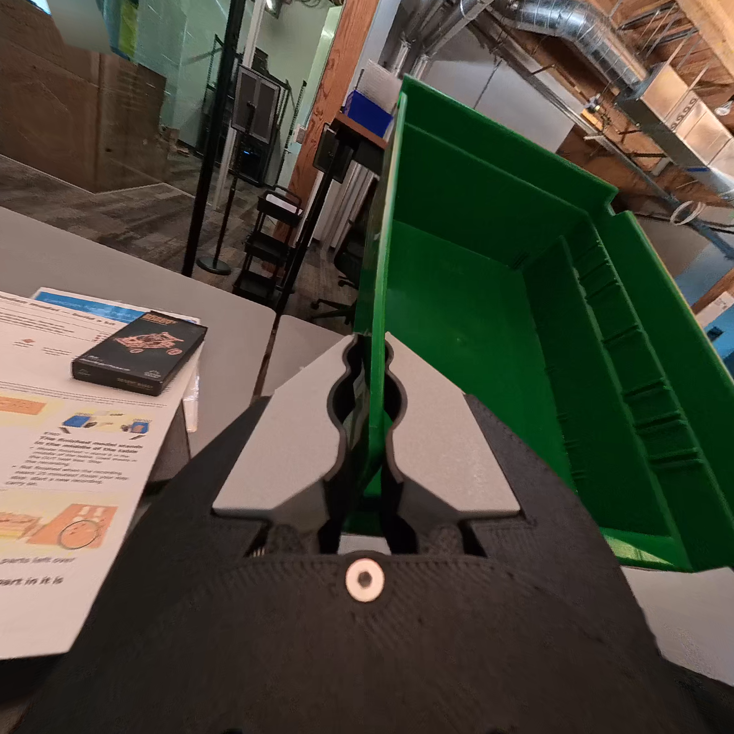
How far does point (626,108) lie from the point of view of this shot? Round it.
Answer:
2.9 m
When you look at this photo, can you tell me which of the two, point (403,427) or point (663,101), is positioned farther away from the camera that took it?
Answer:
Point (663,101)
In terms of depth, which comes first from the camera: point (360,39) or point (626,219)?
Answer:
Point (626,219)
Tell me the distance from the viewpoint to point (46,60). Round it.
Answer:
2.0 m
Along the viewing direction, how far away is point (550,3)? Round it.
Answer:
2.5 m
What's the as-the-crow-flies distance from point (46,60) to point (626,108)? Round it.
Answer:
4.6 m
